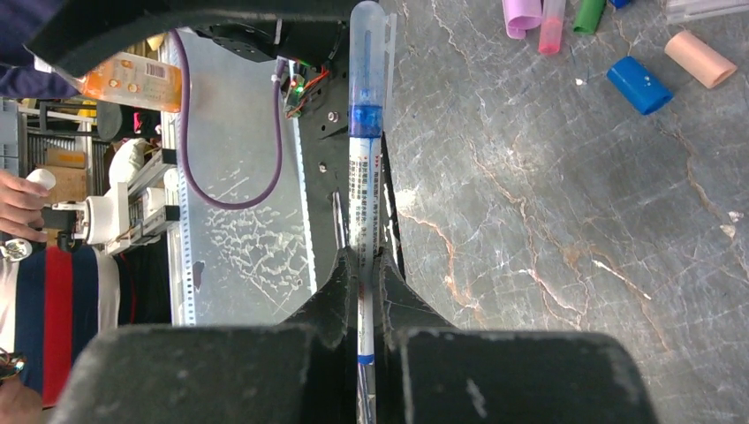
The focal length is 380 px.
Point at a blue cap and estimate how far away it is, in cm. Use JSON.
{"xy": [640, 87], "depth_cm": 19.8}
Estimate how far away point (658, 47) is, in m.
0.204
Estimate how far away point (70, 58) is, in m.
0.133
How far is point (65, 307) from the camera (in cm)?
81.3
